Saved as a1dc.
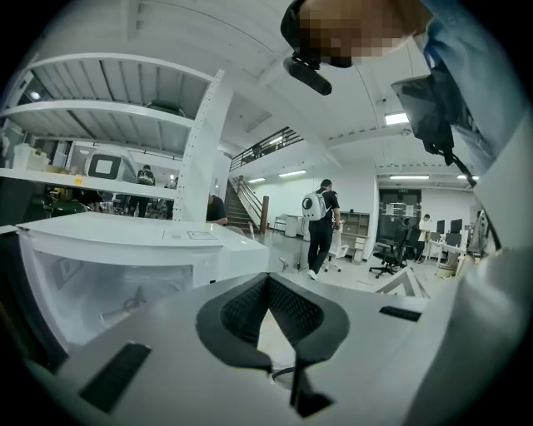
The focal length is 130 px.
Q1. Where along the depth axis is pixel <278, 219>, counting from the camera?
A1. Estimated at 4.66 m.

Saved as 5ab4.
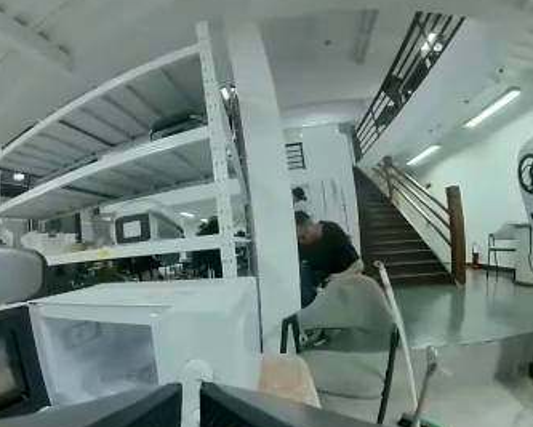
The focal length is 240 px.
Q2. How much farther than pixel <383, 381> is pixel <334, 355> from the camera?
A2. I'd say 0.24 m.

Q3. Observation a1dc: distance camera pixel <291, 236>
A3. Somewhere near 4.12 m.

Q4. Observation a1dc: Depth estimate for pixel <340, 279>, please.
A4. Somewhere near 1.82 m.

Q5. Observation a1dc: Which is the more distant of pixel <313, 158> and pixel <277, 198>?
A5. Pixel <277, 198> is the farther one.

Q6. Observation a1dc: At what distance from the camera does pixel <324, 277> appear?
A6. Depth: 1.89 m.

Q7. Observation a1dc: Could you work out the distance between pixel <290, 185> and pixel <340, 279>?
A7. The distance is about 3.47 m.

